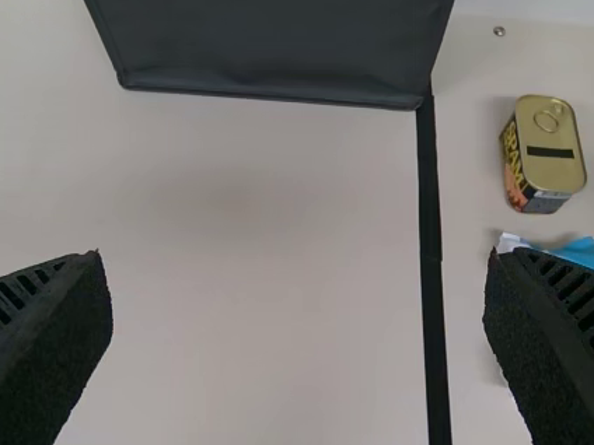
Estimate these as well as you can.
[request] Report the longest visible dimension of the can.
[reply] 10.9 centimeters
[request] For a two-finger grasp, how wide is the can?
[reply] 6.4 centimeters
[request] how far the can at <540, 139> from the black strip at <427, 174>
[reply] 10.2 centimeters
